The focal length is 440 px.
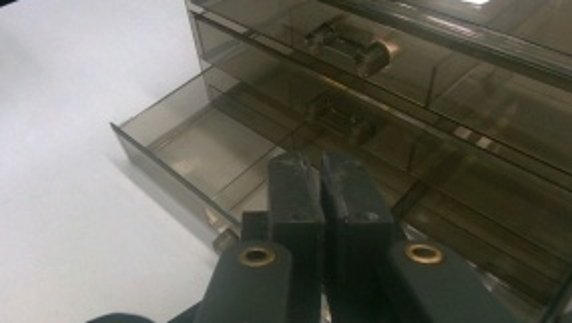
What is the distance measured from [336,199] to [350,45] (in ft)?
0.347

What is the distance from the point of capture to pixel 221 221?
0.201 meters

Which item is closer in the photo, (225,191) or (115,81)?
(225,191)

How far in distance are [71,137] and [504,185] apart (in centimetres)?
25.3

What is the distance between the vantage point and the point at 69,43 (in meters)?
0.373

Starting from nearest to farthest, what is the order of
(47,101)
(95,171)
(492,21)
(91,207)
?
1. (492,21)
2. (91,207)
3. (95,171)
4. (47,101)

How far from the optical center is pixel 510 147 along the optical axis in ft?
0.500

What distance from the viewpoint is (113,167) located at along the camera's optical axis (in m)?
0.261

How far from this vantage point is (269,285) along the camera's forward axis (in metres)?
0.066

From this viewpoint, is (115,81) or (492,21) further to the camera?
(115,81)

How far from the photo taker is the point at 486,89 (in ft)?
0.484

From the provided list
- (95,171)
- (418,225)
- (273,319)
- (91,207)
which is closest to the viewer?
(273,319)

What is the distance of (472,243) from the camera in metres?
0.196

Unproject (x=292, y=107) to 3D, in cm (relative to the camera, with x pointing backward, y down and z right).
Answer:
(-22.8, -2.8, 0.3)

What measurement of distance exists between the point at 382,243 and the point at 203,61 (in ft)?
0.701

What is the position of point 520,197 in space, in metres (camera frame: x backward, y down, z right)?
(-0.160, 0.013, 0.086)

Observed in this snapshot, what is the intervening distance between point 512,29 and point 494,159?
0.045 metres

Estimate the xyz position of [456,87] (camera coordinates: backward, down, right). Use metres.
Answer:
(-0.155, -0.026, 0.060)

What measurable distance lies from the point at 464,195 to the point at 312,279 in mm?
119

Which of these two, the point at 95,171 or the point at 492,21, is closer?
the point at 492,21

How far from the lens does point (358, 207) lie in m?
0.083

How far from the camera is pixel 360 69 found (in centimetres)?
17.0
